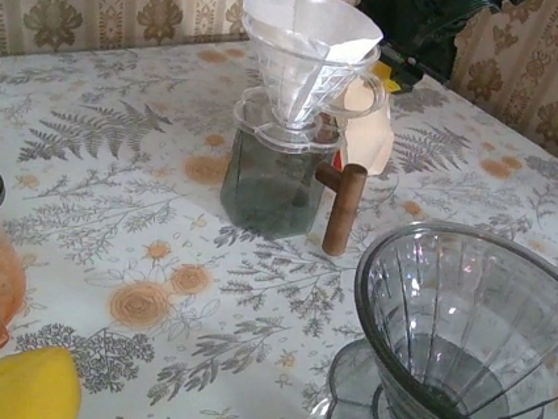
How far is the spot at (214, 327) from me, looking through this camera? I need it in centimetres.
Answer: 37.0 cm
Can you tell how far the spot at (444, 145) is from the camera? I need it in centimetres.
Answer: 65.2 cm
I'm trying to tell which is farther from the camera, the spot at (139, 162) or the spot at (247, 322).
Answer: the spot at (139, 162)
